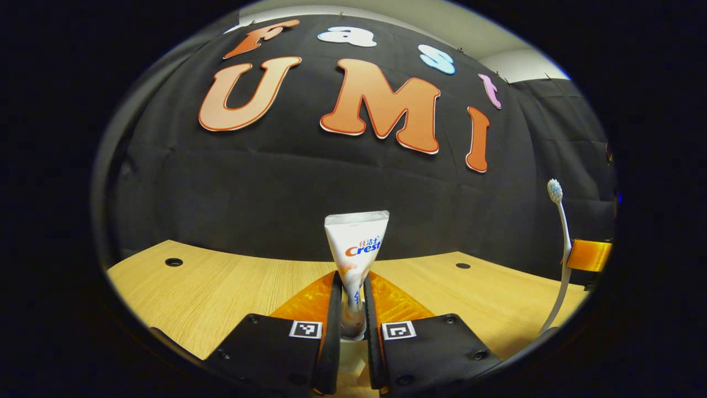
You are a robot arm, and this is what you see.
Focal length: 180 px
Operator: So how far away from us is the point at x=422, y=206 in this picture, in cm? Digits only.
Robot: 54.2
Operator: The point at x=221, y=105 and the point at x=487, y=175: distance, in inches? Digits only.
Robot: 41.4
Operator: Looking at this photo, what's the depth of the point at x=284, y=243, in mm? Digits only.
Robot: 460
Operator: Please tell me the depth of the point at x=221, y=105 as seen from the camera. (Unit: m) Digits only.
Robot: 0.349
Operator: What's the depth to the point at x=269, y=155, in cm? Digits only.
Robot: 42.0
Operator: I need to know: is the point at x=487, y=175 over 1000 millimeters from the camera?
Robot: No.
